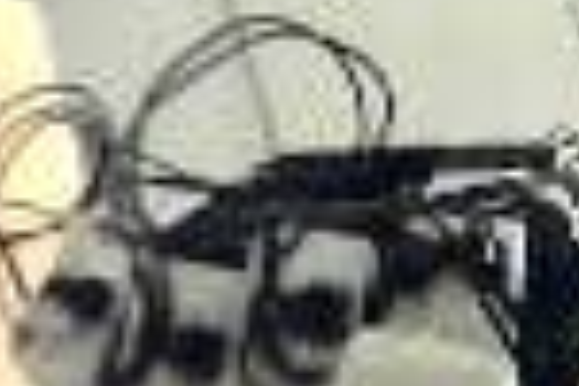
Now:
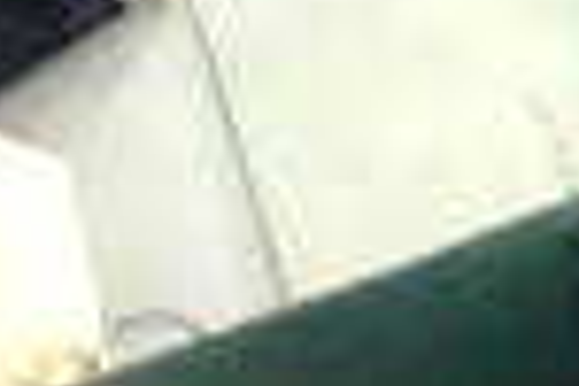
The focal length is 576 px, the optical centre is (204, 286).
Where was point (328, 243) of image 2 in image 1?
[325, 85]
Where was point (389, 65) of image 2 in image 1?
out of view
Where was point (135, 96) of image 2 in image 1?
out of view
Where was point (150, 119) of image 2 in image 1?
out of view
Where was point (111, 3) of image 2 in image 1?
out of view
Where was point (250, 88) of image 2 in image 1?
out of view
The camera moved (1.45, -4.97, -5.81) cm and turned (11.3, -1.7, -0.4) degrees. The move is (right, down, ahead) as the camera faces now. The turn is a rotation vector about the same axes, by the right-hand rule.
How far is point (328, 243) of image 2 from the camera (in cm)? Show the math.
Same point in image 1: (325, 85)
Lens distortion: too large to triangulate
Depth by eye ≈ 119.6 cm
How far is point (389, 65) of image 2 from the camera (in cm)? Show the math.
Same point in image 1: out of view, so can't triangulate
Depth by eye ≈ 115.9 cm
